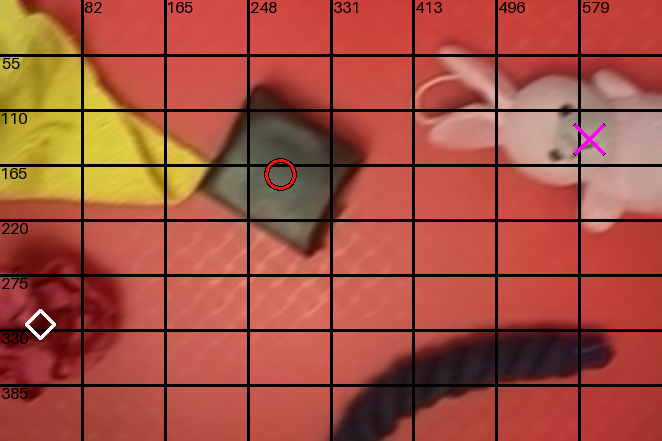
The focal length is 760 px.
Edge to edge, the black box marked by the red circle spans 1.6 inches.
